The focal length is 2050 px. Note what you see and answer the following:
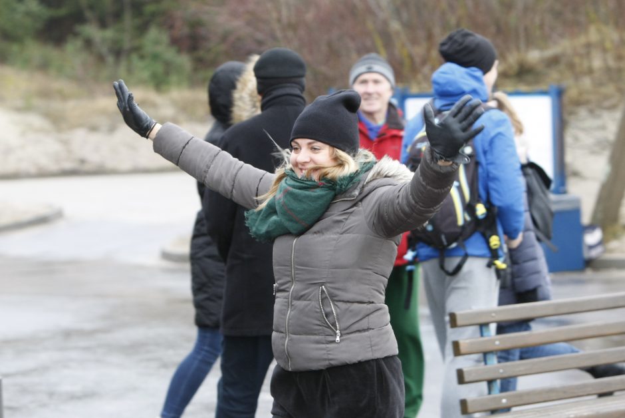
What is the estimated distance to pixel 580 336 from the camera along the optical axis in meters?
8.63

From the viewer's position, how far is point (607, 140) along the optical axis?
108 ft

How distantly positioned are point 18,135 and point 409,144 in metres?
52.2

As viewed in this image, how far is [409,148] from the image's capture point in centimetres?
966

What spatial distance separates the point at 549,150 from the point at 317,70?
11.9 metres

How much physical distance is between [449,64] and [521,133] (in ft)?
4.86

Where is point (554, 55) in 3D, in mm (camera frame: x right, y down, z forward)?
(4382, -2778, 37219)

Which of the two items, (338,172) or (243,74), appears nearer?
(338,172)

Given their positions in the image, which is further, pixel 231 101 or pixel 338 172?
pixel 231 101

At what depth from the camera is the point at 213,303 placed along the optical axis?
33.6 ft

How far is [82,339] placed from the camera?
53.7 feet

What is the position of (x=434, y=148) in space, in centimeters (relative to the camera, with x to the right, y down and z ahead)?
(34, -17, 575)

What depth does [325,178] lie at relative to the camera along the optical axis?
21.7 ft

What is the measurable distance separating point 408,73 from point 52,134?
102ft

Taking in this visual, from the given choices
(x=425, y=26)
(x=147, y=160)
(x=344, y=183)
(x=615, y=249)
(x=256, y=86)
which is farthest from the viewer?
(x=147, y=160)

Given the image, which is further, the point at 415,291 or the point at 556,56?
the point at 556,56

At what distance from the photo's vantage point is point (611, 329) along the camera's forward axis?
880 centimetres

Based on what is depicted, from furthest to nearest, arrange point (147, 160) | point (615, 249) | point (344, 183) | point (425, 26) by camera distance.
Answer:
point (147, 160) → point (425, 26) → point (615, 249) → point (344, 183)

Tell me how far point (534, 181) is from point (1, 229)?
24.0 meters

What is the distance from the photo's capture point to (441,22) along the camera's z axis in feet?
110

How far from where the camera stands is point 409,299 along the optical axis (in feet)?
33.8

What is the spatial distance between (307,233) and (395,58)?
26723 millimetres

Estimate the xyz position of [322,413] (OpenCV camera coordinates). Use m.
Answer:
(0.03, 0.67, 6.73)
